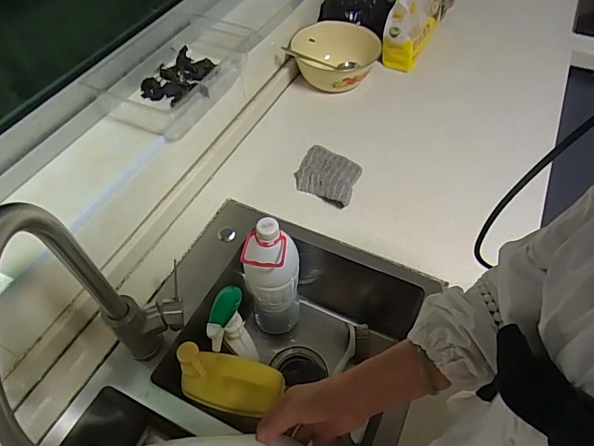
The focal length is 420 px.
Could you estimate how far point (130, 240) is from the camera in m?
0.69

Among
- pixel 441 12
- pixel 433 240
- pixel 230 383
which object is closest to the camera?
pixel 230 383

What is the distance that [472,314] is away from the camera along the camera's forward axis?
39.5 cm

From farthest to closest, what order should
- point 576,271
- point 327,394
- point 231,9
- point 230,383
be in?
point 231,9
point 230,383
point 327,394
point 576,271

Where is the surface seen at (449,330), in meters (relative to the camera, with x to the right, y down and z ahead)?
(0.146, 0.103, 0.406)

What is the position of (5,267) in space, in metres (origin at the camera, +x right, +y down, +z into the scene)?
(-0.343, 0.053, 0.499)

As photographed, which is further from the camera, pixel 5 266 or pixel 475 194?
pixel 475 194

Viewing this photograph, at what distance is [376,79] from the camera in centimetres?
99.3

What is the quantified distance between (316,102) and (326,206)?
1.024ft

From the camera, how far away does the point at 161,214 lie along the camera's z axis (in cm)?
73.3

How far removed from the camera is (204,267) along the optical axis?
0.70 m

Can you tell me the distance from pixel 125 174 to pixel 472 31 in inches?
40.14

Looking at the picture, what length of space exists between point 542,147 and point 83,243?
894 mm

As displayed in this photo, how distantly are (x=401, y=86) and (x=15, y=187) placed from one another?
81.5 centimetres

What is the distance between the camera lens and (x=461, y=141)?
0.95 meters

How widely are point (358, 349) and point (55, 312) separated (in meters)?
0.50

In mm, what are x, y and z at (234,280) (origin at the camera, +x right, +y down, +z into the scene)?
(-132, 119, 885)

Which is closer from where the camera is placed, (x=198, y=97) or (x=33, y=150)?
(x=33, y=150)

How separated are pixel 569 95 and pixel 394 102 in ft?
1.47

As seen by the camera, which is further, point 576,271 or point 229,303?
point 229,303

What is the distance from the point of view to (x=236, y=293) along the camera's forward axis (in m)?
0.65

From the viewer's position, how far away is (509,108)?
3.404 feet

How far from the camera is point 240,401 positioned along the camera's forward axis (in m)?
0.59
